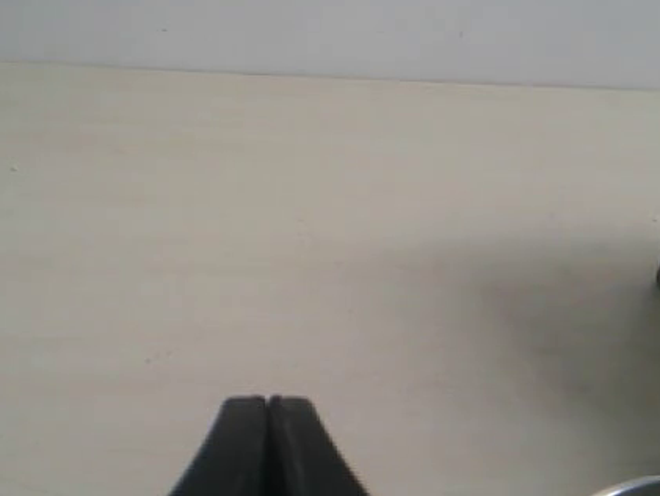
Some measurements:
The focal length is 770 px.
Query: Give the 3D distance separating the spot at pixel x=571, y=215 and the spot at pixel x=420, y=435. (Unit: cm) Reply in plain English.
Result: Close to 23.9 cm.
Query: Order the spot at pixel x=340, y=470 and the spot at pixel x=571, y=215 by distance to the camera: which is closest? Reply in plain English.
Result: The spot at pixel x=340, y=470 is closest.
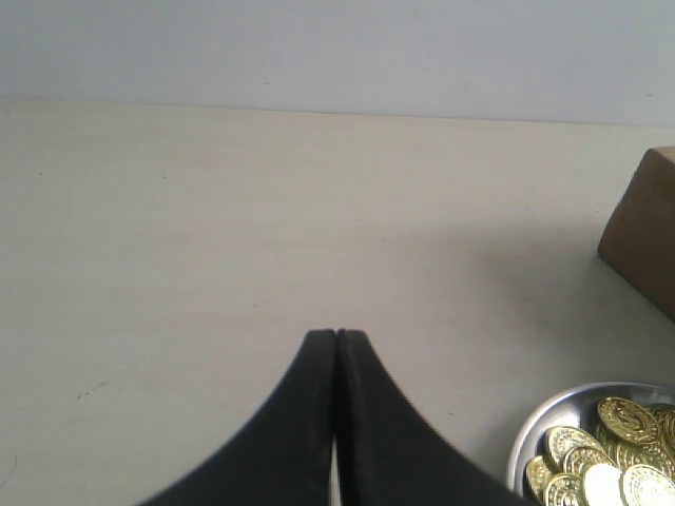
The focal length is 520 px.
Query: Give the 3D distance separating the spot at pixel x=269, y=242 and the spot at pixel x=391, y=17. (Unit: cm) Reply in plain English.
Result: Close to 33.3 cm.
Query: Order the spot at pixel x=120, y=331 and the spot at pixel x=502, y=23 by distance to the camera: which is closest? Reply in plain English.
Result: The spot at pixel x=120, y=331 is closest.
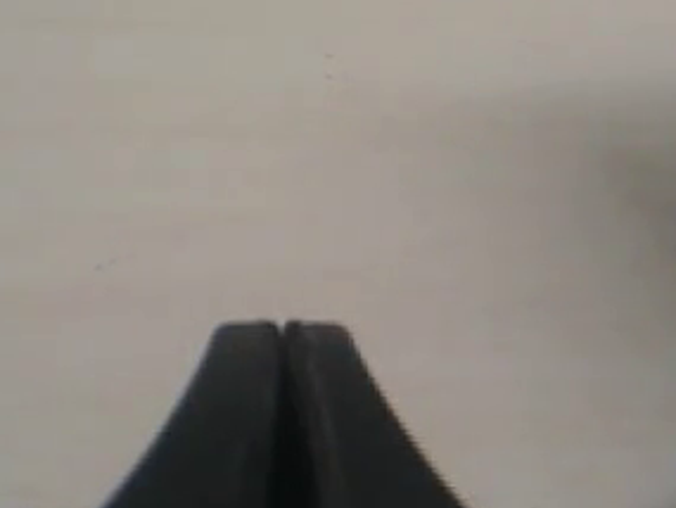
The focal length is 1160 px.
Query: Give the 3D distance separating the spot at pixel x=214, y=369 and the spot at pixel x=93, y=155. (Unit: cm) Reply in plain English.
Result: Close to 32.8 cm.
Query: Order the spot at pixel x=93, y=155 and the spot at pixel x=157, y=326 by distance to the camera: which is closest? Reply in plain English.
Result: The spot at pixel x=157, y=326 is closest.
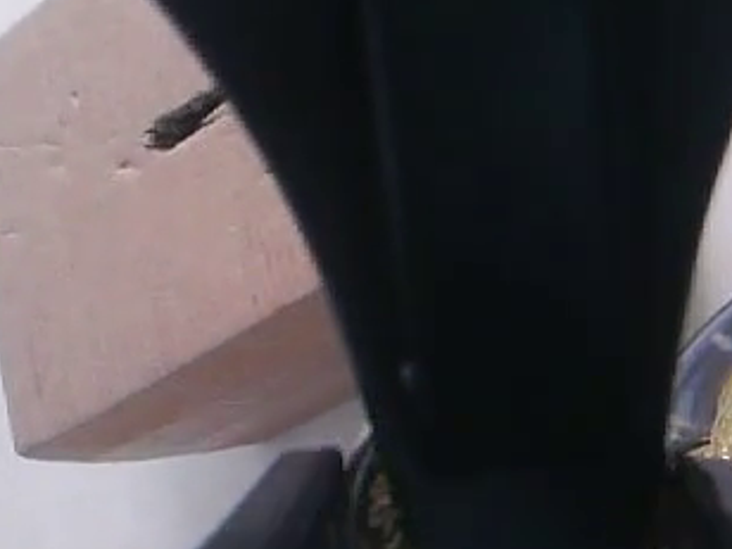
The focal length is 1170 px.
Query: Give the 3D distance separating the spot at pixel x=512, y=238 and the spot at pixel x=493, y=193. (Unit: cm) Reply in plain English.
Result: Close to 0.4 cm.
